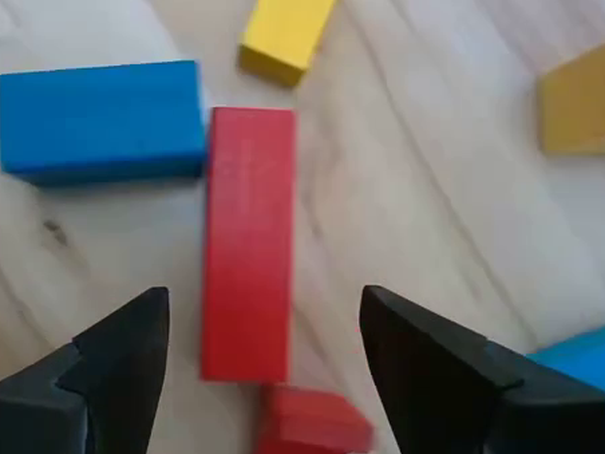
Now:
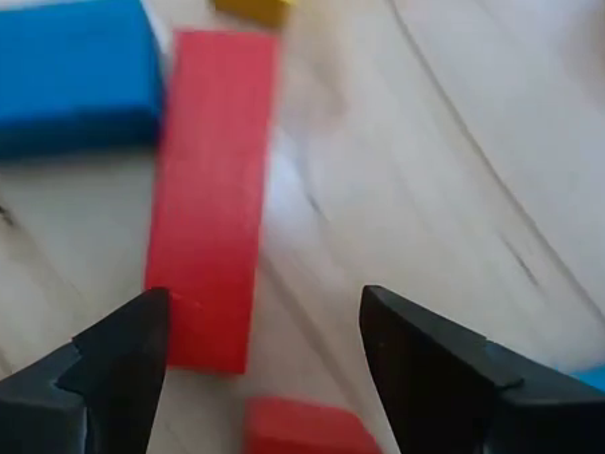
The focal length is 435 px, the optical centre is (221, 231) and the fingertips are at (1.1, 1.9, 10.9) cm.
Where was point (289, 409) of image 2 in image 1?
[293, 398]
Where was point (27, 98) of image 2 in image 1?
[103, 143]
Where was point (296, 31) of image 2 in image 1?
[306, 89]
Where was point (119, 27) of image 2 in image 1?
[179, 89]
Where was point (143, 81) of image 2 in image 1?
[197, 131]
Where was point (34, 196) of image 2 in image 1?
[86, 217]
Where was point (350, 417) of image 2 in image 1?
[341, 401]
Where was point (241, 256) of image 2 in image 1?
[275, 283]
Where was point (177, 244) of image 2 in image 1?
[220, 268]
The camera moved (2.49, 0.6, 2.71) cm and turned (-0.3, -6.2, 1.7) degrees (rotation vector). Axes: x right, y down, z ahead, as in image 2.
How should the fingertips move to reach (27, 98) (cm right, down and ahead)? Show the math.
Match in image 1: (103, 143)
Lens distortion: small
Corrected for the turn = (103, 143) rotated by (0.3, 6.2, -1.7) degrees = (150, 145)
Shift in x = 150 − 27 = 123 px
Pixels from centre = 150 − 221 = -71 px
Depth = (focal length × move right − pixels from centre × move ahead) ÷ shift = (435 × 2.49 − (-71) × 2.71) ÷ 123 = (1083.15 − (-192.41)) ÷ 123 = 1275.56 ÷ 123 = 10.4 cm
Right of the camera = (x − centre x) × depth ÷ focal length = (27 − 221) × 10.4 ÷ 435 = -4.6 cm
Down from the camera = (y − centre y) × depth ÷ focal length = (98 − 231) × 10.4 ÷ 435 = -3.2 cm
Offset = (right, down, depth) − fingertips = (-4.6, -3.2, 10.4) − (1.1, 1.9, 10.9) = (-5.7, -5.1, -0.5) cm
Would closing now pinch that exact spot? no
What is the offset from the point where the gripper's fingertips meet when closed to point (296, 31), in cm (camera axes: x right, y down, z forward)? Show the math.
Match in image 1: (306, 89)
Lens distortion: small
Corrected for the turn = (306, 89) rotated by (0.3, 6.2, -1.7) degrees = (352, 79)
Shift in x = 352 − 296 = 56 px
Pixels from centre = 352 − 221 = 131 px
Depth = (focal length × move right − pixels from centre × move ahead) ÷ shift = (435 × 2.49 − 131 × 2.71) ÷ 56 = (1083.15 − 355.01) ÷ 56 = 728.14 ÷ 56 = 13.0 cm
Right of the camera = (x − centre x) × depth ÷ focal length = (296 − 221) × 13.0 ÷ 435 = 2.2 cm
Down from the camera = (y − centre y) × depth ÷ focal length = (31 − 231) × 13.0 ÷ 435 = -6.0 cm
Offset = (right, down, depth) − fingertips = (2.2, -6.0, 13.0) − (1.1, 1.9, 10.9) = (1.1, -7.9, 2.1) cm
Would closing now pinch that exact spot? no
